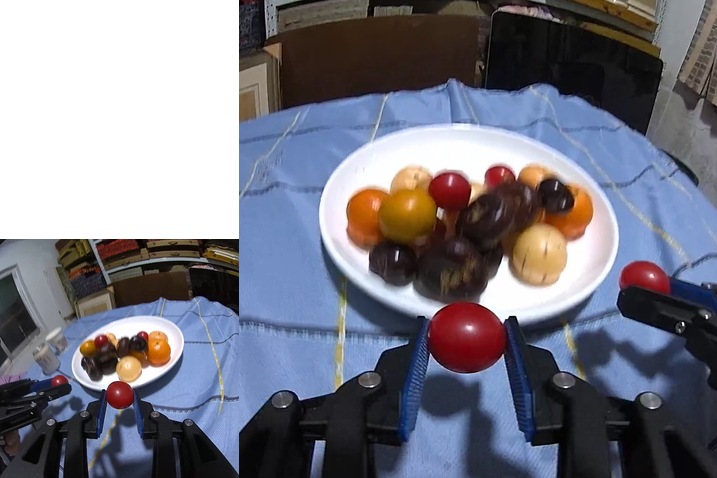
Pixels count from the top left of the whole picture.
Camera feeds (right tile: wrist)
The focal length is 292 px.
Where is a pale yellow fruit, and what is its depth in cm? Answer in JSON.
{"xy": [539, 254], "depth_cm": 19.4}
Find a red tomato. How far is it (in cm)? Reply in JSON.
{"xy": [466, 337], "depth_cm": 10.4}
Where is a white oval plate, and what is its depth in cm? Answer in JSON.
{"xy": [592, 273], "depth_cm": 19.9}
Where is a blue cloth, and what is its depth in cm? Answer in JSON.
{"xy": [279, 283], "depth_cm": 19.5}
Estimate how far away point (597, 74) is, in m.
1.066
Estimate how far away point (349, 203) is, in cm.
20.0
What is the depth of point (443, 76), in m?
1.061
